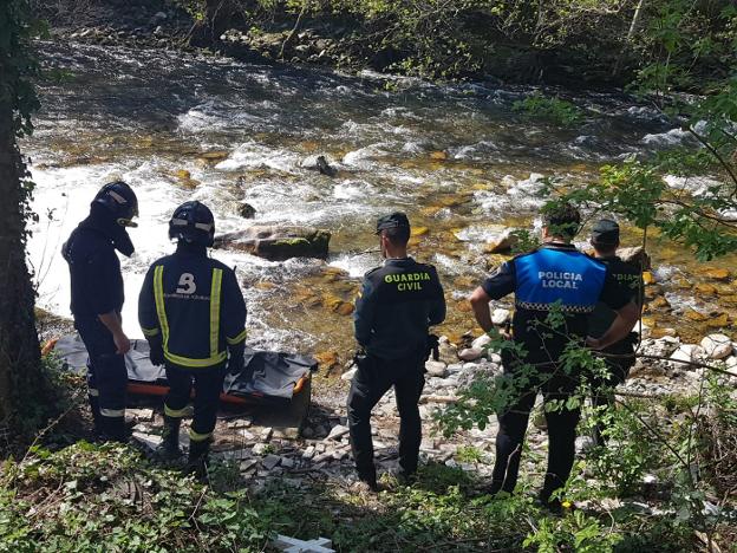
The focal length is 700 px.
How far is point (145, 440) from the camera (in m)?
5.46
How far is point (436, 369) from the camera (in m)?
7.35
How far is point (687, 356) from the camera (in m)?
7.68
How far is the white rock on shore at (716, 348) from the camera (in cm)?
757.8
